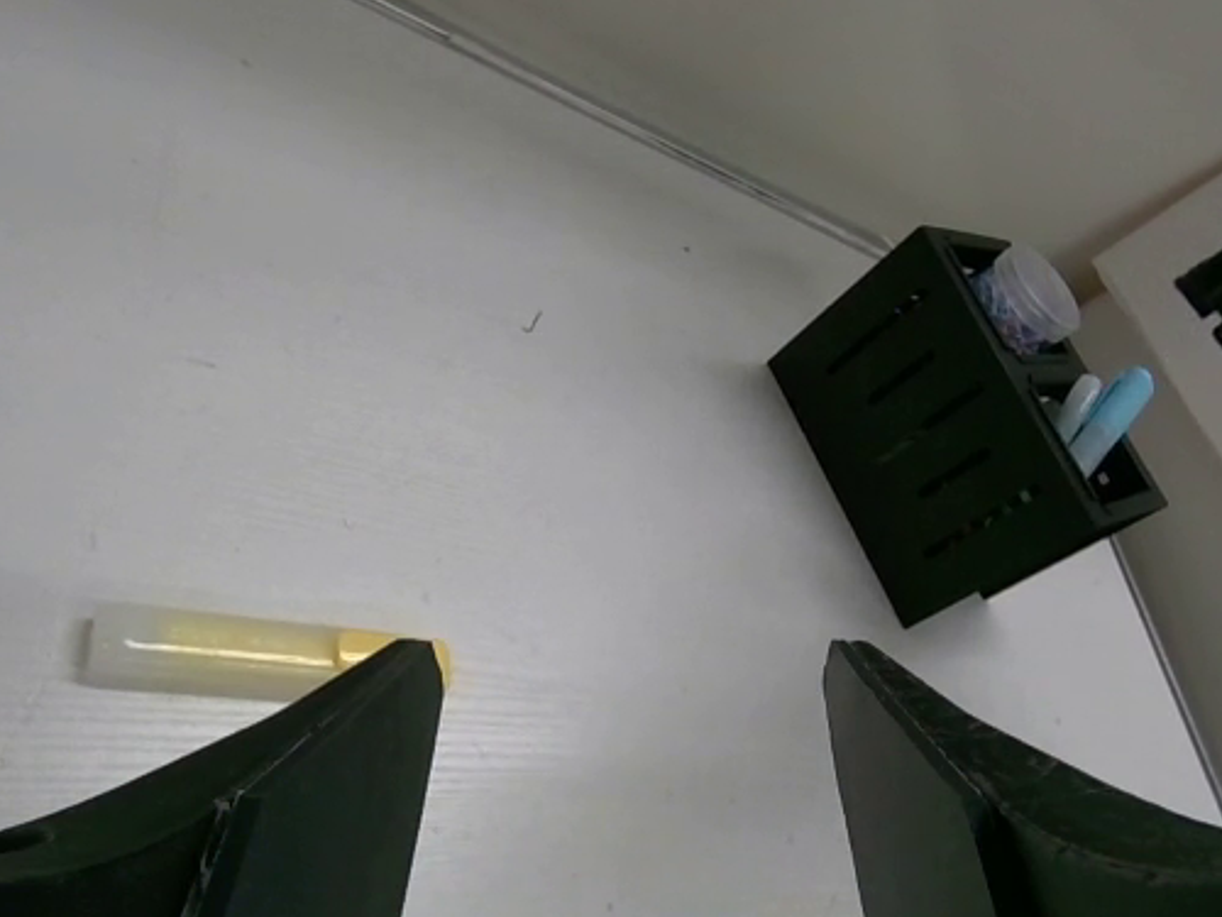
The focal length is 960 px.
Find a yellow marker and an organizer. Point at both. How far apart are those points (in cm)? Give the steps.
Yellow marker: pixel (147, 649), depth ≈ 30.0 cm
Organizer: pixel (961, 490), depth ≈ 51.4 cm
Difference across the image ≈ 32.9 cm
Depth difference = 51.4 - 30.0 = 21.4 cm
Straight-line distance = √(difference across the image² + depth difference²) = √(32.9² + 21.4²) = 39.2 cm
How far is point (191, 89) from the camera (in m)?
0.420
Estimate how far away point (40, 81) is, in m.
0.375
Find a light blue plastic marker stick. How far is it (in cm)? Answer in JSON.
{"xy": [1113, 416], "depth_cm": 51.9}
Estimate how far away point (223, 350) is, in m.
0.369
